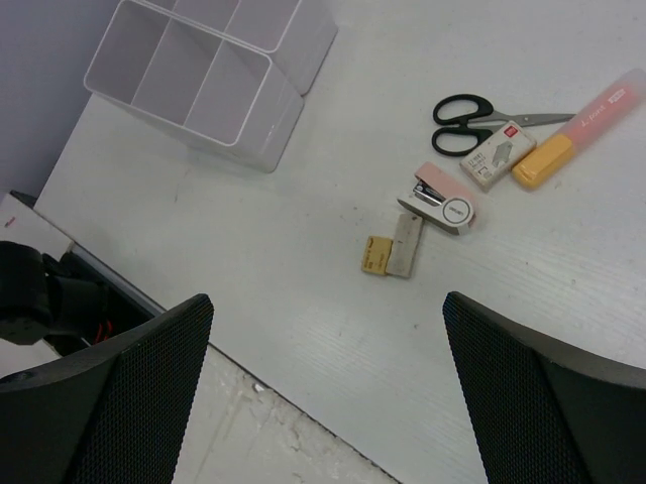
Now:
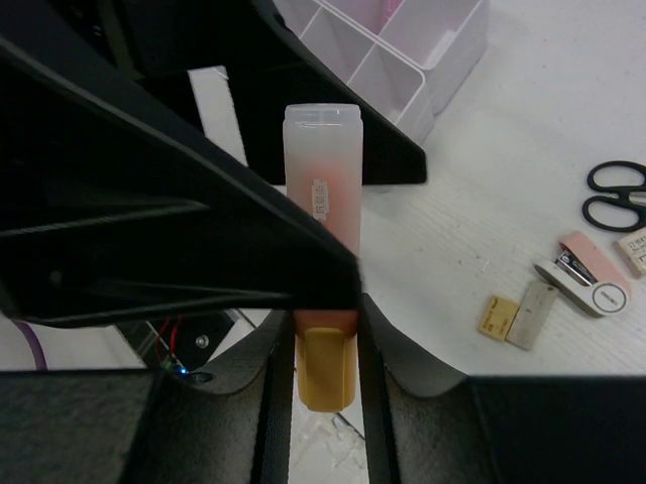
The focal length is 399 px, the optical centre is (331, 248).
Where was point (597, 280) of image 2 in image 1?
[445, 199]
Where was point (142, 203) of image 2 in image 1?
moved
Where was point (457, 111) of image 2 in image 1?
[322, 88]
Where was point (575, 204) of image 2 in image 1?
[427, 141]
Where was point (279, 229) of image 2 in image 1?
moved
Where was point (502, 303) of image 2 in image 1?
[377, 240]
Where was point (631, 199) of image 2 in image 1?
[469, 125]
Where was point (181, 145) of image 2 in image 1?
moved
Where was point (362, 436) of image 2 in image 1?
[281, 394]
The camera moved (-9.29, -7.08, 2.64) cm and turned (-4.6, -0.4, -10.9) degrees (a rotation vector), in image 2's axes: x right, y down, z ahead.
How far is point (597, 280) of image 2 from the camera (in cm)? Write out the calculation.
In image 1: (445, 199)
Lens distortion: small
With the camera's turn undone = (445, 199) rotated by (4.6, 0.4, 10.9) degrees = (460, 189)
Shift in x = 460 - 597 = -137 px
Pixels from centre = 460 - 331 = 129 px
Depth = (focal length × move right - pixels from centre × move ahead) / shift = (399 × (-9.29) - 129 × 2.64) / (-137) = (-3706.71 - 340.56) / (-137) = -4047.27 / (-137) = 29.5 cm
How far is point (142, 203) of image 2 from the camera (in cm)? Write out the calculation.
In image 1: it moved, so can't triangulate
Estimated depth ≈ 7.8 cm
